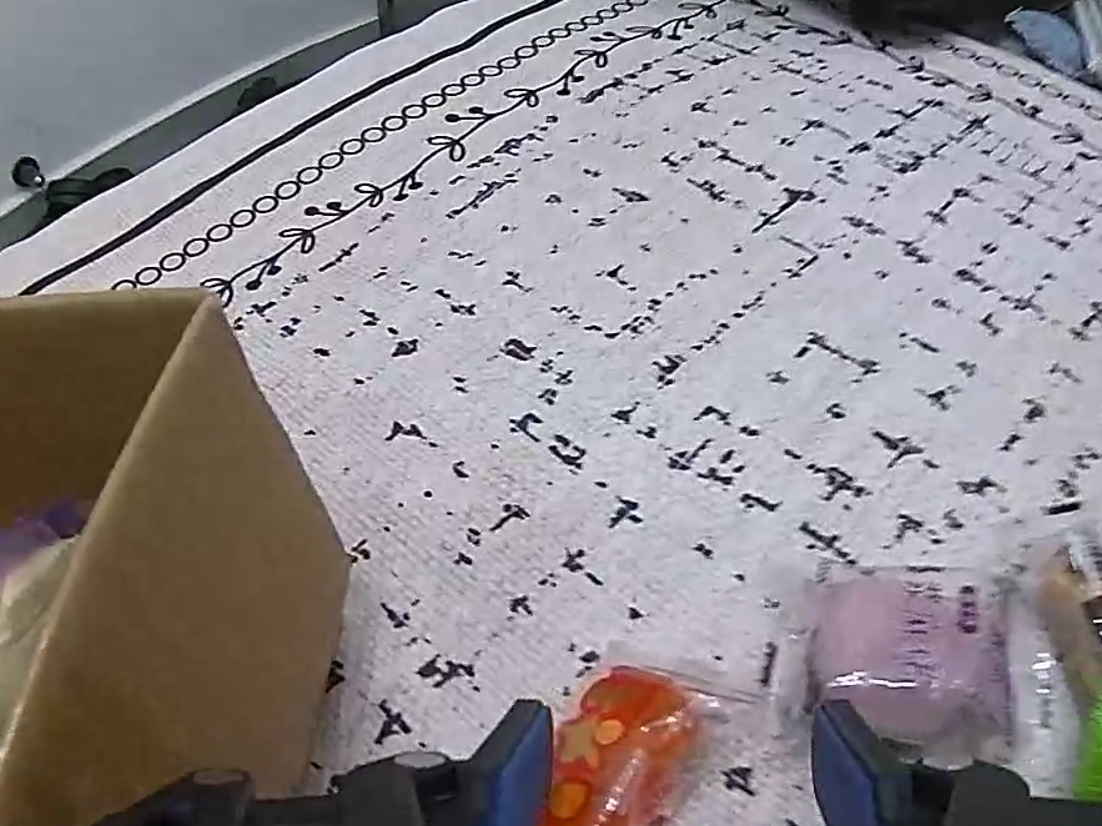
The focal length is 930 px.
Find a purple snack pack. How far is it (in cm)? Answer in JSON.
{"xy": [912, 644], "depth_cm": 17.9}
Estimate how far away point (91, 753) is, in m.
0.098
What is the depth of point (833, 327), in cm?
26.6
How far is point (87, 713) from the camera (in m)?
0.098
